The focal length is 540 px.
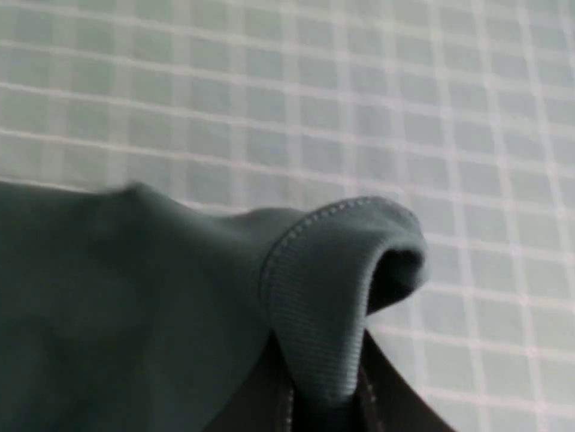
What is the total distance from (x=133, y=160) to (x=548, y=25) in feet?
1.354

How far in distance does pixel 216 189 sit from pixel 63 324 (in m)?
0.147

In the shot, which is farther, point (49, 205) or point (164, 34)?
point (164, 34)

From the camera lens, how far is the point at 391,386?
0.087 meters

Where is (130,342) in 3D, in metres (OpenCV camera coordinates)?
(-0.102, 0.082, 0.355)

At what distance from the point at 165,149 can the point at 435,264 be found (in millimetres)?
236

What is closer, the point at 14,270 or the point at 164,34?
the point at 14,270

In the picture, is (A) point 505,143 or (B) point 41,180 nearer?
(B) point 41,180

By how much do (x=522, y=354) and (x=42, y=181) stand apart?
393 mm

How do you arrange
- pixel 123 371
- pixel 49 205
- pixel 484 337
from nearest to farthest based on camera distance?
pixel 123 371, pixel 49 205, pixel 484 337

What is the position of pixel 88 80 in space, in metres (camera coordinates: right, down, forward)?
(-0.159, -0.108, 0.443)

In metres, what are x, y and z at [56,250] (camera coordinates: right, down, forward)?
(-0.157, 0.024, 0.375)

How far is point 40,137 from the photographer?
1.389ft

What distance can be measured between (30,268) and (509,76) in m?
0.435

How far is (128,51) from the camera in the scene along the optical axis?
1.495 ft

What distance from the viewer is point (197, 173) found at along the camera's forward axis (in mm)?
434

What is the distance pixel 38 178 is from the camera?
413 mm

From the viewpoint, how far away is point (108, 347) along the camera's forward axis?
354mm

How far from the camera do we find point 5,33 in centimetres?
44.3

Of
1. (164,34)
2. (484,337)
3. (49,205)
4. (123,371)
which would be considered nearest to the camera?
(123,371)

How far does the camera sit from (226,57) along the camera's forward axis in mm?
468

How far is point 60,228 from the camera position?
382 millimetres

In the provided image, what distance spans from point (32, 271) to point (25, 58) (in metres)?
0.181
